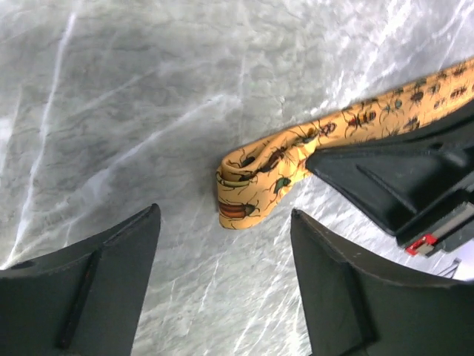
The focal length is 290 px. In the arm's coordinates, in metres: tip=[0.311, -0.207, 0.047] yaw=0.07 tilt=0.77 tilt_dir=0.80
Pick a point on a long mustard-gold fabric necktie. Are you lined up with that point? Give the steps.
Long mustard-gold fabric necktie: pixel (257, 173)
Spot straight below the gripper: (192, 190)
Error right in the picture ≈ 0.032 m
Error up in the picture ≈ 0.011 m
Picture right, in the arm's axes = (cos(yaw), sin(yaw)) = (cos(0.07), sin(0.07)) = (0.998, 0.070)
Picture up, in the arm's axes = (-sin(yaw), cos(yaw)) = (-0.070, 0.998)
Move = error right · picture right + error up · picture up = 0.032 · (0.998, 0.070) + 0.011 · (-0.070, 0.998) = (0.031, 0.013) m
Goal = tip + move = (0.311, -0.207) + (0.031, 0.013) = (0.342, -0.194) m
Length of the move = √(0.031² + 0.013²) = 0.034 m
Lined up (within 0.02 m)? 0.034 ≥ 0.02, so no
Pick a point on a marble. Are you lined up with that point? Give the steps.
Marble: pixel (127, 96)
Spot straight below the gripper: (192, 190)
Error right in the picture ≈ -0.032 m
Error up in the picture ≈ 0.057 m
Picture right, in the arm's axes = (cos(yaw), sin(yaw)) = (cos(0.07), sin(0.07)) = (0.998, 0.070)
Picture up, in the arm's axes = (-sin(yaw), cos(yaw)) = (-0.070, 0.998)
Move = error right · picture right + error up · picture up = -0.032 · (0.998, 0.070) + 0.057 · (-0.070, 0.998) = (-0.036, 0.055) m
Goal = tip + move = (0.311, -0.207) + (-0.036, 0.055) = (0.275, -0.152) m
Length of the move = √((-0.036)² + 0.055²) = 0.066 m
Lined up (within 0.02 m)? 0.066 ≥ 0.02, so no
